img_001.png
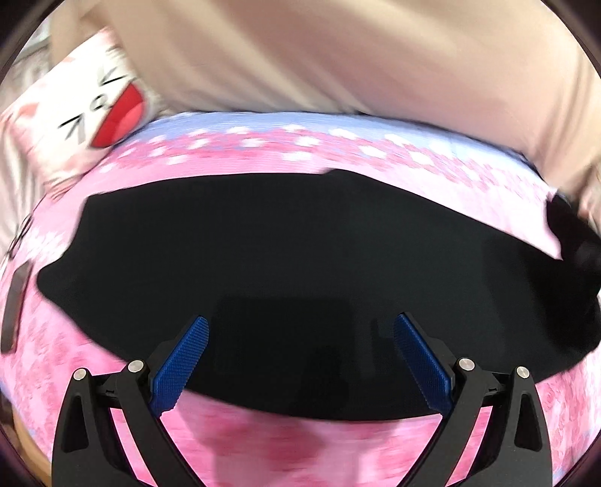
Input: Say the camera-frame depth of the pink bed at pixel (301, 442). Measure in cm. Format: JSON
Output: {"answer_cm": 11.3}
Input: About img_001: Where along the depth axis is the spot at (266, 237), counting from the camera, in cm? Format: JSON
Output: {"answer_cm": 21.6}
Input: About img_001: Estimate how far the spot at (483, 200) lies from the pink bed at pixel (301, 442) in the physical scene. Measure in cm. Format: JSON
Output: {"answer_cm": 39.1}
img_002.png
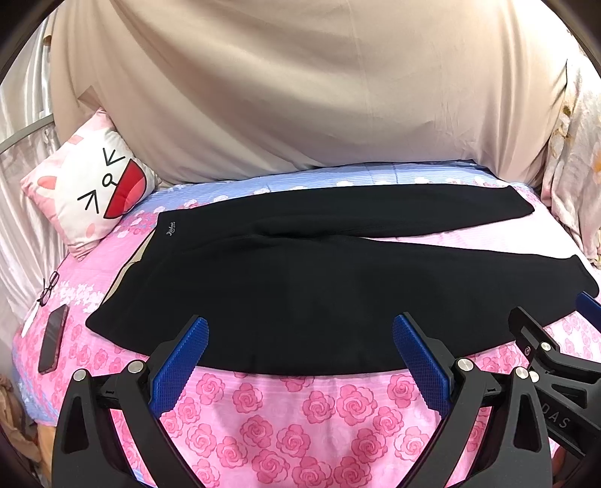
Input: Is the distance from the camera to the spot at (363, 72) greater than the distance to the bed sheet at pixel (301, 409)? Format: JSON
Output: {"answer": true}
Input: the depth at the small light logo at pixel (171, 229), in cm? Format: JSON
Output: {"answer_cm": 45.1}
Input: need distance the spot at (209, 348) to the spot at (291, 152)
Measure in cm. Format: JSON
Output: {"answer_cm": 46.3}
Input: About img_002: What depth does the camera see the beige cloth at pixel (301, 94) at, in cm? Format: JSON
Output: {"answer_cm": 38.2}
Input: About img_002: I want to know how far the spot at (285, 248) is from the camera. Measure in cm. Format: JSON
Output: {"answer_cm": 35.1}
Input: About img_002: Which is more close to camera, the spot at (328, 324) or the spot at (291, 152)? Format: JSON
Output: {"answer": "spot at (328, 324)"}
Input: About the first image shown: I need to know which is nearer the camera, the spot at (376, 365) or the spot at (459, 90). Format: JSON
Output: {"answer": "spot at (376, 365)"}
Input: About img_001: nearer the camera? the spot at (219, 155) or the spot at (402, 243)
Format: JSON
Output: {"answer": "spot at (402, 243)"}
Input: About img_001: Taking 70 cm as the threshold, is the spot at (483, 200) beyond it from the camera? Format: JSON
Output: {"answer": false}
